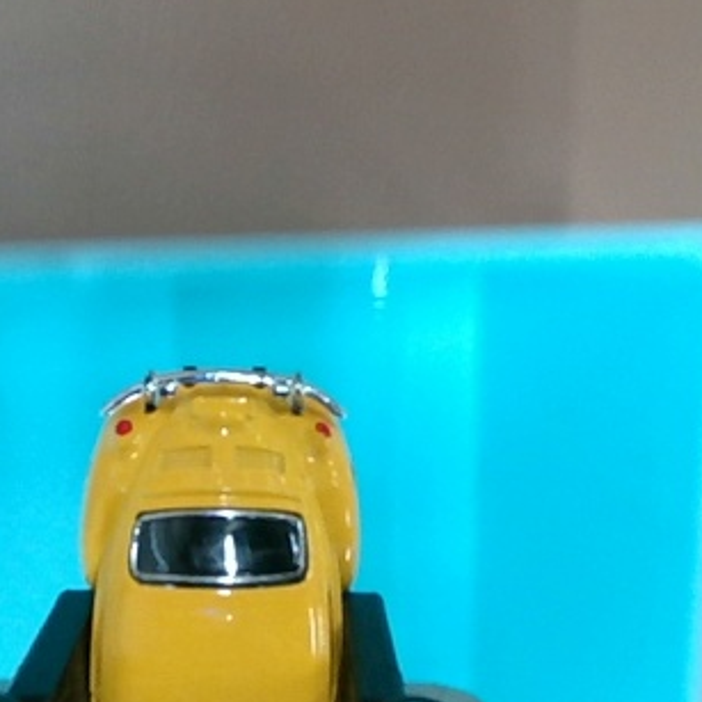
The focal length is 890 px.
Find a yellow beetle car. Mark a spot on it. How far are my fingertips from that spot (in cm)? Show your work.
Where the fingertips would meet: at (219, 642), depth ≈ 16.4 cm
Yellow beetle car: at (218, 504), depth ≈ 13.5 cm
Ahead = object depth - fingertip depth = 13.5 - 16.4 = -2.9 cm
Right of the fingertips ≈ 0.2 cm
Down from the fingertips ≈ -3.2 cm
Distance = sqrt(ahead^2 + right^2 + down^2) = sqrt((-2.9)^2 + 0.2^2 + (-3.2)^2) = 4.3 cm
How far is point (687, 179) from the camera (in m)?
0.34
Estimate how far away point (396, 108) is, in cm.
29.0
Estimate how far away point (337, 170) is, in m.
0.28
